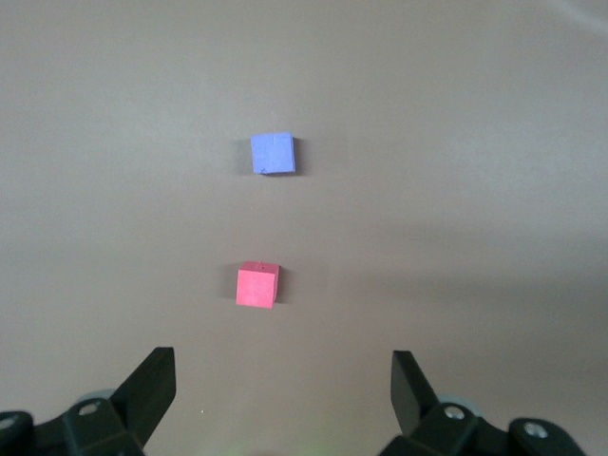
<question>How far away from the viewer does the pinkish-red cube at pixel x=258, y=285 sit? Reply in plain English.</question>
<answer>The photo places the pinkish-red cube at pixel x=258, y=285 at a depth of 0.598 m.</answer>
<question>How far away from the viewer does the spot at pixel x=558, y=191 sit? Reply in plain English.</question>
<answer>The photo places the spot at pixel x=558, y=191 at a depth of 0.615 m.</answer>
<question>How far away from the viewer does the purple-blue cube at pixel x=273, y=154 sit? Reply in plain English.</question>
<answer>The photo places the purple-blue cube at pixel x=273, y=154 at a depth of 0.568 m.</answer>
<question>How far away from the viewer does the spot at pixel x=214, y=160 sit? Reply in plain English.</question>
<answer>The photo places the spot at pixel x=214, y=160 at a depth of 0.627 m.</answer>
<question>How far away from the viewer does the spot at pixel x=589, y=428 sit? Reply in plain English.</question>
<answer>The photo places the spot at pixel x=589, y=428 at a depth of 0.670 m.</answer>
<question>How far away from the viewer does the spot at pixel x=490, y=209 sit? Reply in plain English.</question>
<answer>The photo places the spot at pixel x=490, y=209 at a depth of 0.623 m.</answer>
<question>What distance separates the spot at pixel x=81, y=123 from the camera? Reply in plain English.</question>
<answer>The spot at pixel x=81, y=123 appears at a camera distance of 0.626 m.</answer>
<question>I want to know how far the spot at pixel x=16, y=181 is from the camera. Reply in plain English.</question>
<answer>From the lens, the spot at pixel x=16, y=181 is about 0.643 m away.</answer>
